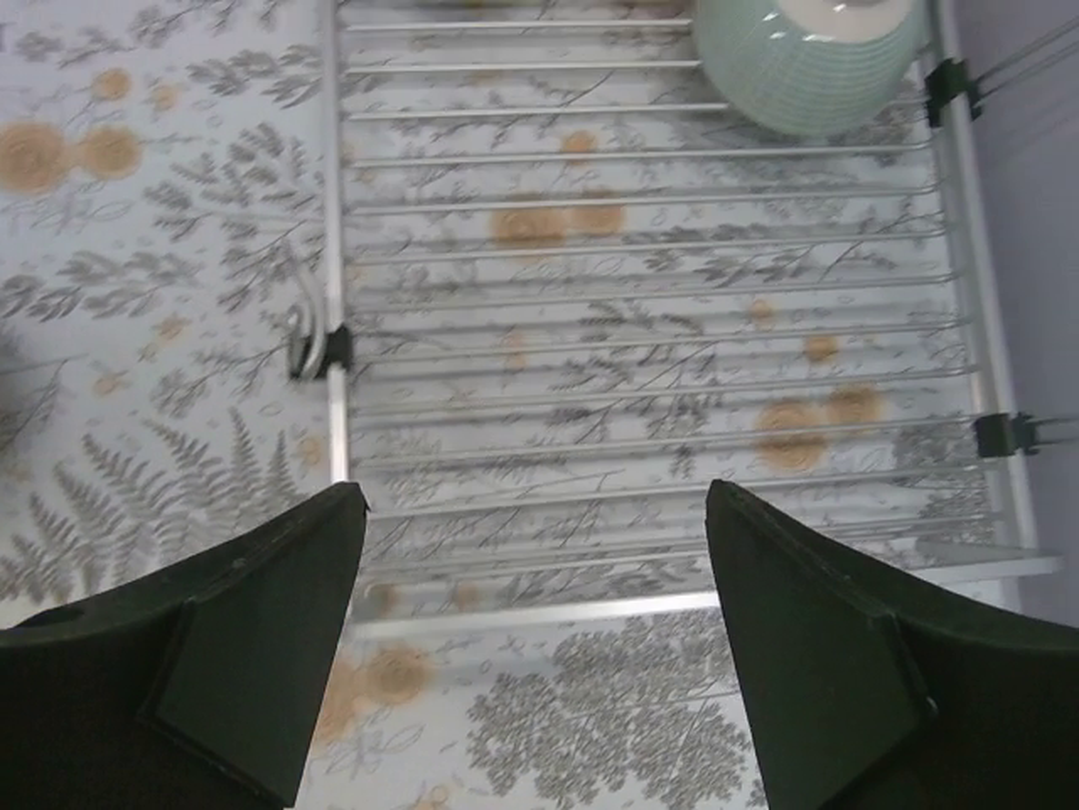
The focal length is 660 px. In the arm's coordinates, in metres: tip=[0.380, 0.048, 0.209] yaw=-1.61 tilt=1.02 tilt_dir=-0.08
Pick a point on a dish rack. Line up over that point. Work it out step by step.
Dish rack: pixel (641, 304)
Where the gripper would land: (510, 504)
Error right in the image: about 0.069 m
Error up in the image: about 0.107 m
Image right, in the arm's axes = (cos(yaw), sin(yaw)) = (cos(-1.61), sin(-1.61)) = (-0.039, -0.999)
Image up, in the arm's axes = (-sin(yaw), cos(yaw)) = (0.999, -0.039)
Move = error right * image right + error up * image up = 0.069 * (-0.039, -0.999) + 0.107 * (0.999, -0.039) = (0.104, -0.073) m
Goal = tip + move = (0.380, 0.048) + (0.104, -0.073) = (0.484, -0.025) m
Length of the move = sqrt(0.104^2 + (-0.073)^2) = 0.127 m
Lined up to begin with (within 0.02 m)? 0.127 >= 0.02, so no
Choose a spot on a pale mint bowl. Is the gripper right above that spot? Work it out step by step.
Pale mint bowl: pixel (810, 51)
Where the gripper would land: (510, 504)
Error right in the image: about 0.128 m
Error up in the image: about 0.199 m
Image right, in the arm's axes = (cos(yaw), sin(yaw)) = (cos(-1.61), sin(-1.61)) = (-0.039, -0.999)
Image up, in the arm's axes = (-sin(yaw), cos(yaw)) = (0.999, -0.039)
Move = error right * image right + error up * image up = 0.128 * (-0.039, -0.999) + 0.199 * (0.999, -0.039) = (0.194, -0.136) m
Goal = tip + move = (0.380, 0.048) + (0.194, -0.136) = (0.574, -0.088) m
Length of the move = sqrt(0.194^2 + (-0.136)^2) = 0.237 m
Lined up (within 0.02 m)? 0.237 >= 0.02, so no
